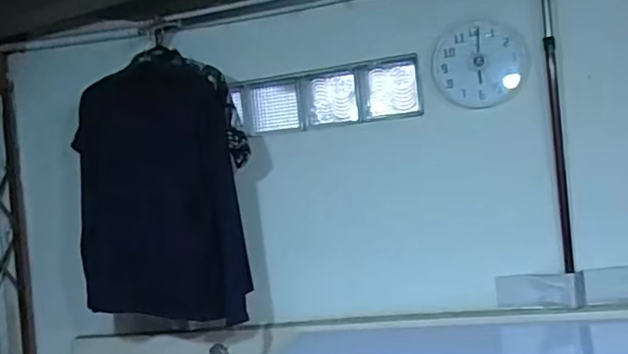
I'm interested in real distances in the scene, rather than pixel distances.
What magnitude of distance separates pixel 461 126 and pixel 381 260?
48.6cm

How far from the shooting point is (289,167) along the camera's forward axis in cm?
181.3

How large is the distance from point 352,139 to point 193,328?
80.7cm

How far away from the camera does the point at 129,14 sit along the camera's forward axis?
214.0 centimetres

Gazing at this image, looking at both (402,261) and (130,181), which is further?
(402,261)

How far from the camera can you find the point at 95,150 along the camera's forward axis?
5.092ft

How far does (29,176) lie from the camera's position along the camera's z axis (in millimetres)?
2013

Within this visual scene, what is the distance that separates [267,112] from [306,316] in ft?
2.199

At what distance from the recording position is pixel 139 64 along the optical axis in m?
1.621

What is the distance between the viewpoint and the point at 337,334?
1.736 metres

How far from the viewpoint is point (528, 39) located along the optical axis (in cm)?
154.7

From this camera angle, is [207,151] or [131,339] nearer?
[207,151]

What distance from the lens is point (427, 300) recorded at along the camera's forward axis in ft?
5.703

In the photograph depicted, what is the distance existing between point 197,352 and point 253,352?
235mm

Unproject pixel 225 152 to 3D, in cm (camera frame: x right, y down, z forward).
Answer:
(-24.7, -6.9, 158.9)

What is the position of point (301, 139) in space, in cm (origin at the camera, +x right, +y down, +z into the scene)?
(-4.1, -12.1, 180.3)

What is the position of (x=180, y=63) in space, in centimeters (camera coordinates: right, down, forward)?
(-38.8, -33.2, 165.1)

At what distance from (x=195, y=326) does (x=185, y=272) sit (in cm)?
38.4

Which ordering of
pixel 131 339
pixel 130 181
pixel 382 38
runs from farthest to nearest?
pixel 131 339 → pixel 382 38 → pixel 130 181

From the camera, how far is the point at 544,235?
158.9 cm

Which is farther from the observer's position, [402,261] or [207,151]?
[402,261]

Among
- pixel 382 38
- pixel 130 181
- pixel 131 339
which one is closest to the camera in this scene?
pixel 130 181

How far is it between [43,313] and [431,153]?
1460 millimetres
